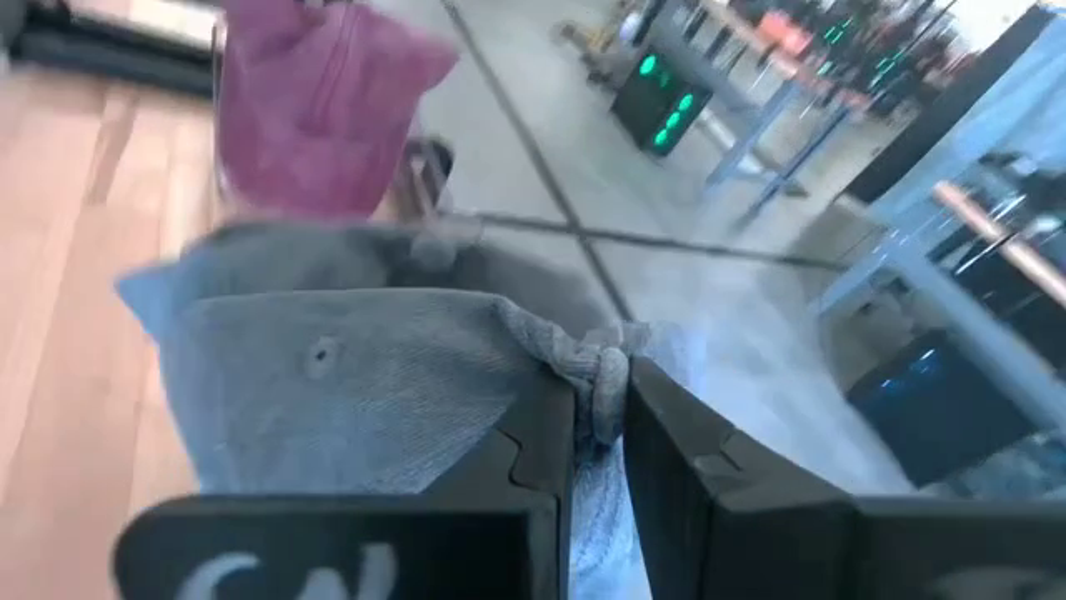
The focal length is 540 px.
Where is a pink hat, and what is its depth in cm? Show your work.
Pixel: (330, 72)
Endpoints: (220, 103), (411, 113)
Size in the image = √((411 − 220)² + (113 − 103)²) = 191 px
Actual size ≈ 14.8 cm
Distance from the camera = focal length × actual size / size in the image = 540 × 14.8 / 191 = 41.8 cm
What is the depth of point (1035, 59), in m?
3.744
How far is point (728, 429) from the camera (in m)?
0.074
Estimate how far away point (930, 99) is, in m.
4.065
